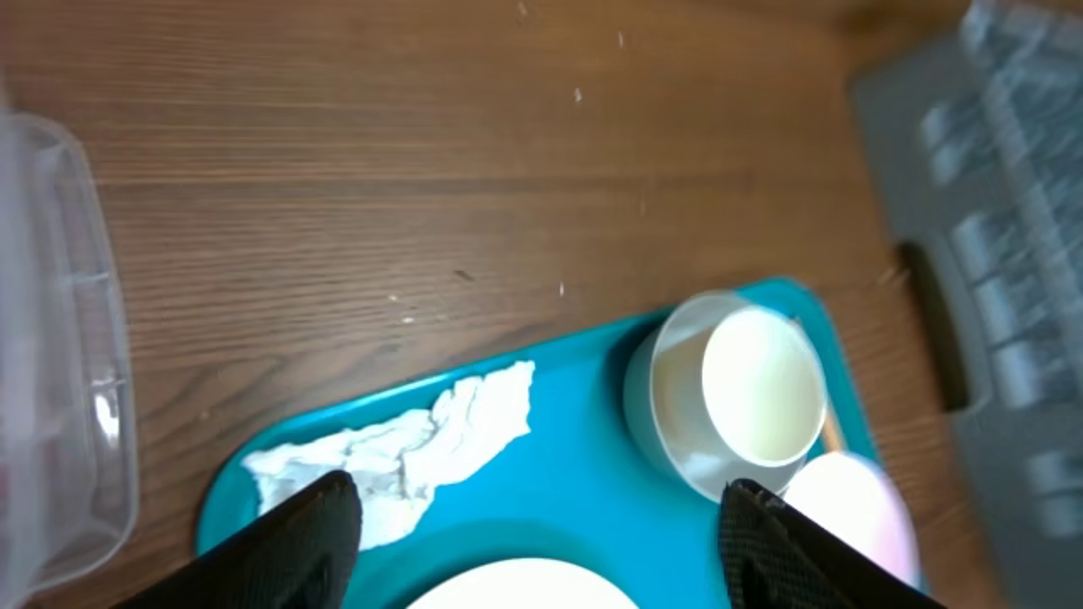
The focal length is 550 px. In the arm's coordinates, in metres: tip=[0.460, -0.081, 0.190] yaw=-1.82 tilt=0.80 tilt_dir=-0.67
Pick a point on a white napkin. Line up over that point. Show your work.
White napkin: at (423, 450)
Where the gripper would land: (386, 468)
Gap right in the picture ≈ 0.017 m
Gap up in the picture ≈ 0.010 m
Picture right, in the arm's axes = (cos(yaw), sin(yaw)) = (cos(-1.82), sin(-1.82)) = (-0.247, -0.969)
Picture up, in the arm's axes = (-sin(yaw), cos(yaw)) = (0.969, -0.247)
Move = gap right × picture right + gap up × picture up = 0.017 × (-0.247, -0.969) + 0.010 × (0.969, -0.247) = (0.005, -0.019) m
New position = tip + move = (0.460, -0.081) + (0.005, -0.019) = (0.465, -0.100) m
Length of the move = √(0.005² + (-0.019)²) = 0.01965 m
Lined up before the move (within 0.02 m)? 0.01965 < 0.02, so yes
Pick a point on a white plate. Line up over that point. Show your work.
White plate: at (525, 582)
Where the gripper would land: (386, 468)
Gap right in the picture ≈ 0.070 m
Gap up in the picture ≈ -0.053 m
Picture right, in the arm's axes = (cos(yaw), sin(yaw)) = (cos(-1.82), sin(-1.82)) = (-0.247, -0.969)
Picture up, in the arm's axes = (-sin(yaw), cos(yaw)) = (0.969, -0.247)
Move = gap right × picture right + gap up × picture up = 0.070 × (-0.247, -0.969) + (-0.053) × (0.969, -0.247) = (-0.069, -0.055) m
New position = tip + move = (0.460, -0.081) + (-0.069, -0.055) = (0.391, -0.136) m
Length of the move = √((-0.069)² + (-0.055)²) = 0.088 m
Lined up before the move (within 0.02 m)? 0.088 ≥ 0.02, so no
